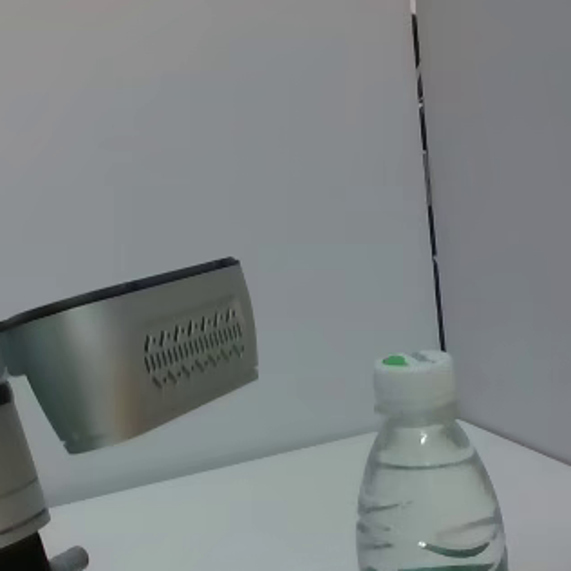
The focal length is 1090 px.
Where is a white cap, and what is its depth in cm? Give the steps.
Position in the image: (416, 380)
Edge pixels: (374, 387), (451, 379)
Size in pixels = sqrt((451 - 374)**2 + (387 - 379)**2) = 77 px
True size ~ 3.0 cm
Depth = focal length * true size / size in pixels = 1090 * 3.0 / 77 = 42.5 cm
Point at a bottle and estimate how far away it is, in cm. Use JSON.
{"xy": [432, 546], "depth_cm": 42.8}
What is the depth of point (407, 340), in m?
0.95
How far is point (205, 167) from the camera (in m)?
0.86
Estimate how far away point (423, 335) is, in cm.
95.1
